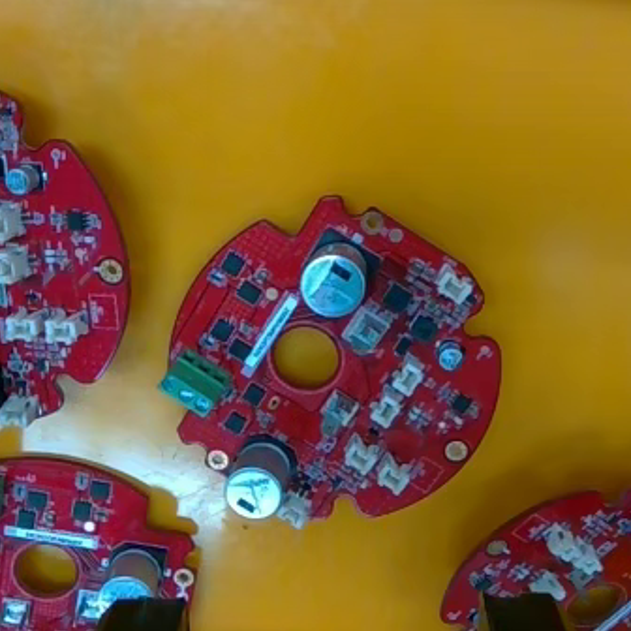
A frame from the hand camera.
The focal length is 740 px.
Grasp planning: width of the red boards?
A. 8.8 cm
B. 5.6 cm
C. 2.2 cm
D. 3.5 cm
A. 8.8 cm
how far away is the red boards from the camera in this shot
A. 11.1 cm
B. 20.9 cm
B. 20.9 cm
